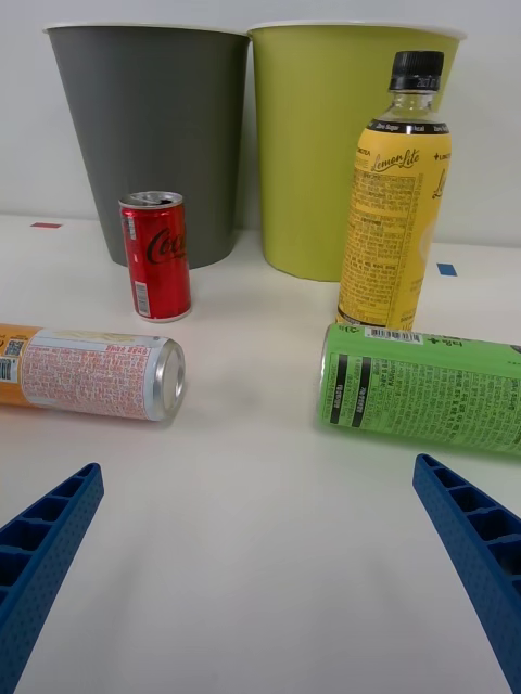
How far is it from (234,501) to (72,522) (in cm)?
11.9

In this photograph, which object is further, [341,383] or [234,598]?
[341,383]

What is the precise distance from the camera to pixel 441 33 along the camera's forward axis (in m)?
0.34

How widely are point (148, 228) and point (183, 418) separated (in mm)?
157

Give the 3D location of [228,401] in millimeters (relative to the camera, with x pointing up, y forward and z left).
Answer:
(-37, 295, 21)

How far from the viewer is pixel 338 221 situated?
16.69 inches

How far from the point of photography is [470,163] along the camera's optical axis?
1.763 ft

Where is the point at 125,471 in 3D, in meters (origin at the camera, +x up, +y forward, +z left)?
(-0.070, 0.241, 0.076)

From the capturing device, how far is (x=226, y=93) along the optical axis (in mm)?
411

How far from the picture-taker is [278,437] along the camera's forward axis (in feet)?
0.87

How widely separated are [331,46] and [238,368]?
0.27 meters

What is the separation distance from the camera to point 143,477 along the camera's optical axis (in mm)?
238

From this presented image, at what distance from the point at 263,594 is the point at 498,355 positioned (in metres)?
0.17

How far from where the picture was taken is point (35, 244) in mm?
558

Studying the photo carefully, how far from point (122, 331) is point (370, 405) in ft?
0.76

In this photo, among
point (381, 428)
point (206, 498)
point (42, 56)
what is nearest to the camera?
point (206, 498)

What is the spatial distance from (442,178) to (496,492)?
19.9cm

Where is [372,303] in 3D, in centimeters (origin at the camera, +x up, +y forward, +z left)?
(3.4, 32.5, -8.7)

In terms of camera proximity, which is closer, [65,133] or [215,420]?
[215,420]

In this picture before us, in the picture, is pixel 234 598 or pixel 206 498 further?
pixel 206 498

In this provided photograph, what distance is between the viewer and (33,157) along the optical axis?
61.1 centimetres

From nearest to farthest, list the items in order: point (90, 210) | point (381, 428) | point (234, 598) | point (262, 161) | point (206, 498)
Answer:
point (234, 598), point (206, 498), point (381, 428), point (262, 161), point (90, 210)

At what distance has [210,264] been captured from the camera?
1.665 ft
